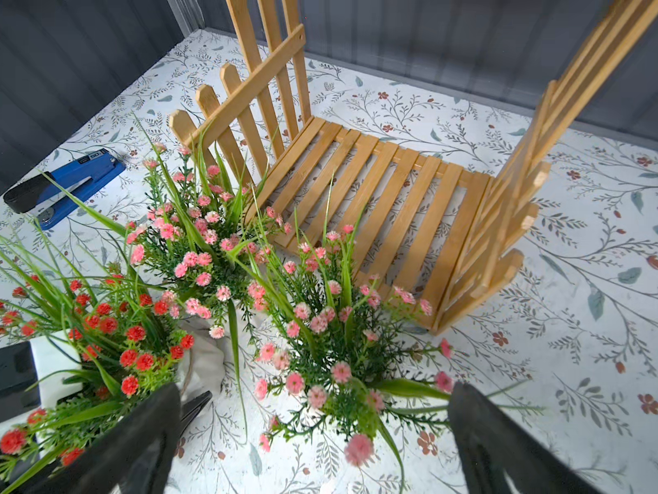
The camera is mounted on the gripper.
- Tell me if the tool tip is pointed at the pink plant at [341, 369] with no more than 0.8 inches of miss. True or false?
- False.
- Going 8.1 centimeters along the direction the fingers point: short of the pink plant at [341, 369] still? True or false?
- False.
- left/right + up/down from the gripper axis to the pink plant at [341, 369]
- 0.4 inches right / 1.3 inches down.
